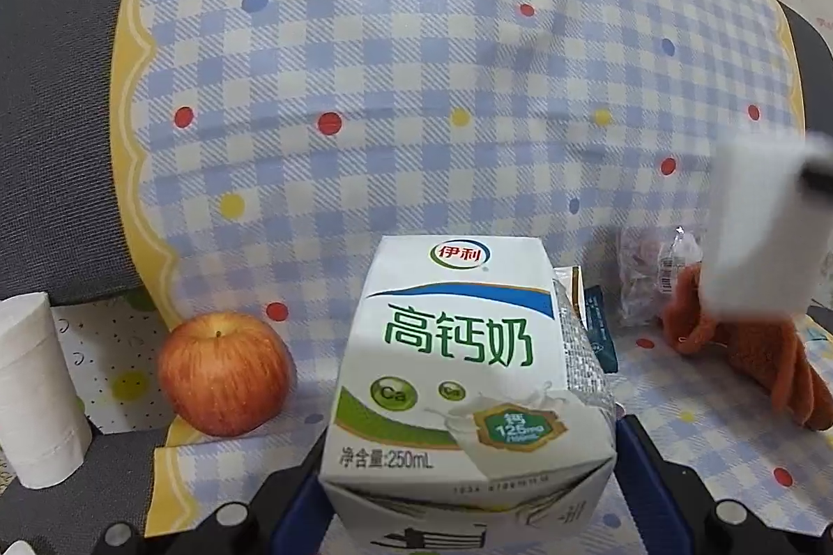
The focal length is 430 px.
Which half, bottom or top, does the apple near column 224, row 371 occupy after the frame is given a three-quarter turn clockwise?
bottom
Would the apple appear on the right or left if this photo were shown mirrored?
right
